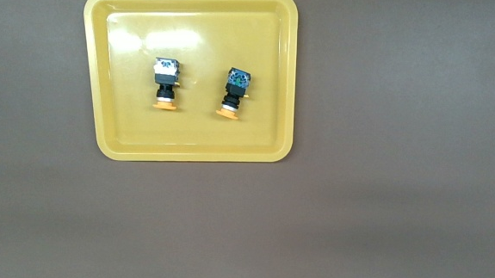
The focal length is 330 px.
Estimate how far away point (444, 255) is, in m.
0.633
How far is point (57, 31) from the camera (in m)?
0.550
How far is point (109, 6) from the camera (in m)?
0.529
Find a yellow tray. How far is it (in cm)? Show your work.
Pixel: (213, 31)
Endpoints: (90, 76), (294, 76)
Span in the image = 294 - 90 = 204 px
Real span ≈ 33.4 cm
Depth = focal length * real span / span in the image = 330 * 33.4 / 204 = 54.0 cm
